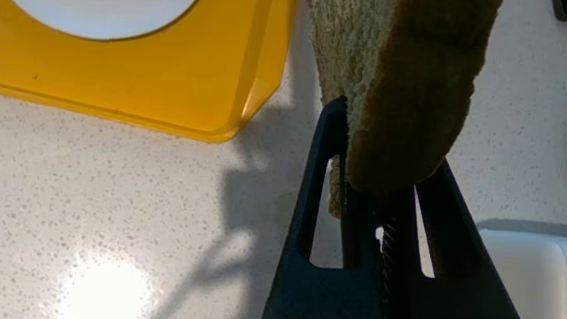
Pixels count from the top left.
Input: How much distance separates the camera from the tray located at [41, 81] in m? Roughly is fine.
Output: 0.48 m
Input: How much distance separates the camera from the counter located at [0, 196] in m? Roughly is fine.
Output: 0.47 m
Input: How much distance separates the camera from pixel [276, 77] in m? Roughly is fine.
Output: 0.49 m
Input: How much distance separates the camera from pixel [201, 20] in m? Roughly is fine.
Output: 0.51 m
